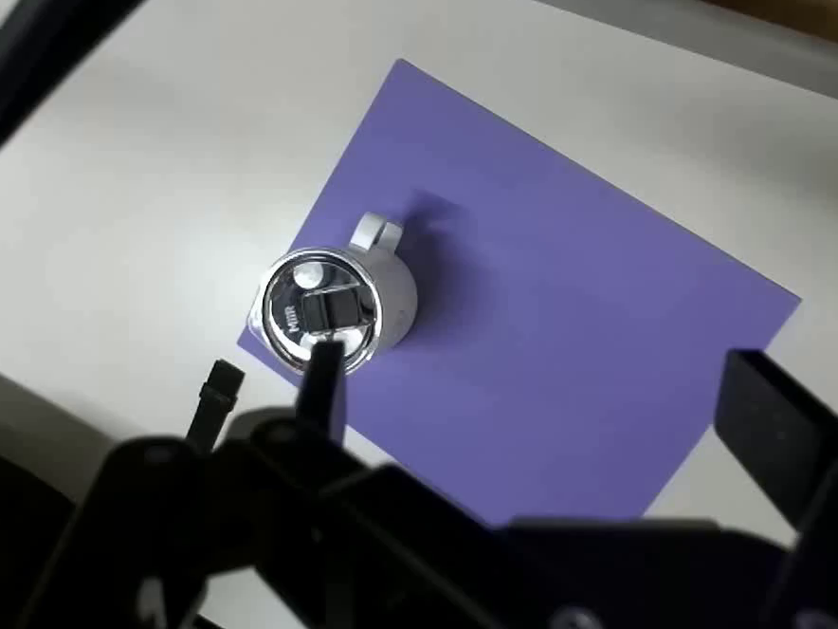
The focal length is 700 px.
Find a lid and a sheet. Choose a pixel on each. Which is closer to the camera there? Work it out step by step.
Lid: pixel (299, 304), depth ≈ 44.5 cm
Sheet: pixel (554, 269), depth ≈ 50.1 cm
Depths: 44.5 < 50.1
Closer to the camera: lid
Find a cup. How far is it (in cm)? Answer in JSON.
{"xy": [399, 301], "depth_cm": 46.8}
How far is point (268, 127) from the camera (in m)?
0.547
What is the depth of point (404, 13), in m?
0.512
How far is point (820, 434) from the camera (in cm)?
12.5
